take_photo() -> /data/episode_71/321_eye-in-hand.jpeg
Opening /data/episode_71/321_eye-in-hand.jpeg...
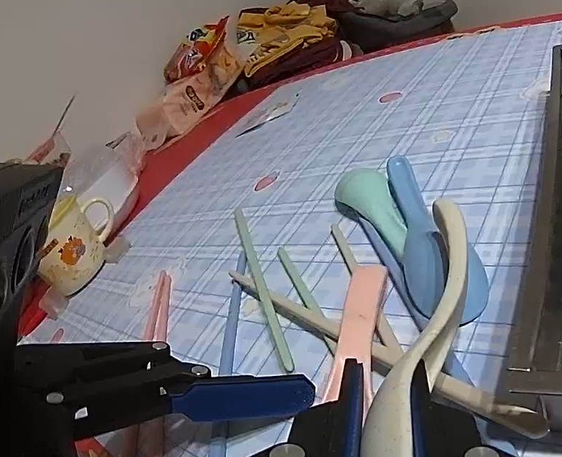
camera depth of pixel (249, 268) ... 31 centimeters
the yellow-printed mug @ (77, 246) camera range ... 46 centimeters
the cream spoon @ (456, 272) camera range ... 14 centimeters
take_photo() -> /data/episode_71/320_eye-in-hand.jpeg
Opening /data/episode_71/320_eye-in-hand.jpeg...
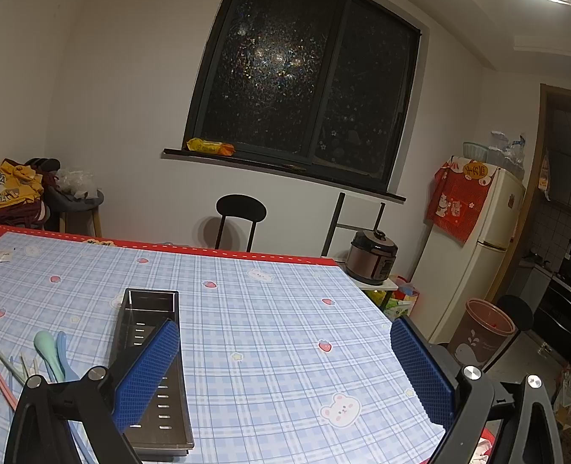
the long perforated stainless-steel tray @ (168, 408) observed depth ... 24 centimeters
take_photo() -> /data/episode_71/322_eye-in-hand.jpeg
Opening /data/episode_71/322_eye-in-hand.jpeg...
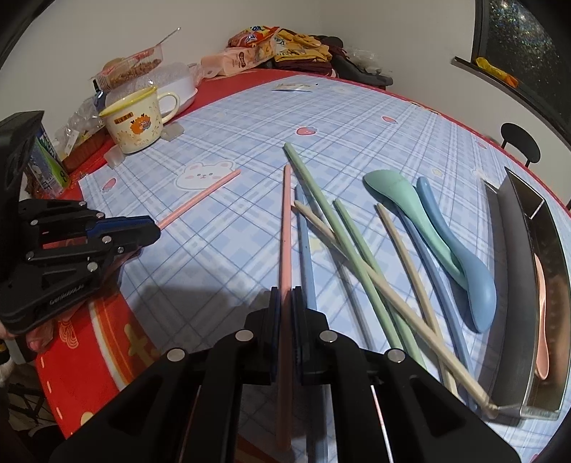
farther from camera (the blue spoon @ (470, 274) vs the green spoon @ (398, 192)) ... the green spoon
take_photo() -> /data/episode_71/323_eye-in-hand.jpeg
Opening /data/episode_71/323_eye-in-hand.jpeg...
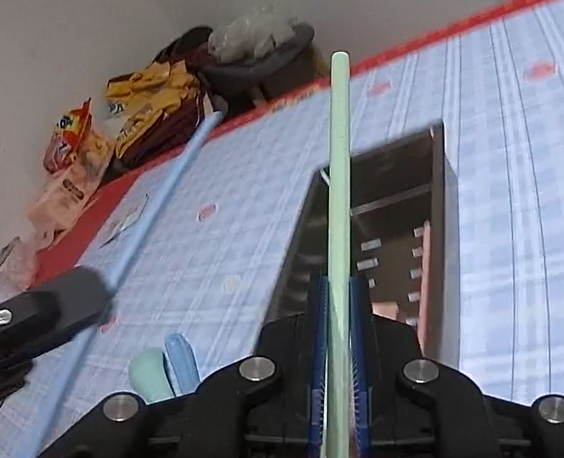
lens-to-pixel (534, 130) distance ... 25 centimeters
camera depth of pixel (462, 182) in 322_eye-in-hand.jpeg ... 20 centimeters
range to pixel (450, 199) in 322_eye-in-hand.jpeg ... 18 centimeters
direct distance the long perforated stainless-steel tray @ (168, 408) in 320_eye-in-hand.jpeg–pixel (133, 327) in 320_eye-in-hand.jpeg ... 16 centimeters
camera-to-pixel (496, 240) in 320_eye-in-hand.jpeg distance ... 132 centimeters
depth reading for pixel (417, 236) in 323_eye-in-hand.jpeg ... 25 centimeters
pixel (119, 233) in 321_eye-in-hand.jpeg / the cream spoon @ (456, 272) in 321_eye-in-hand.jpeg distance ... 51 centimeters
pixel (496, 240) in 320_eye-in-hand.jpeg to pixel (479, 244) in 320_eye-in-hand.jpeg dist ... 18 centimeters
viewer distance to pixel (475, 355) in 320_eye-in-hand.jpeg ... 70 centimeters
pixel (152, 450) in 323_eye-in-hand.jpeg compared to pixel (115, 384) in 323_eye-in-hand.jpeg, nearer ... pixel (152, 450) in 323_eye-in-hand.jpeg
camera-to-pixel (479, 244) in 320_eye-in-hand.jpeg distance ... 131 centimeters
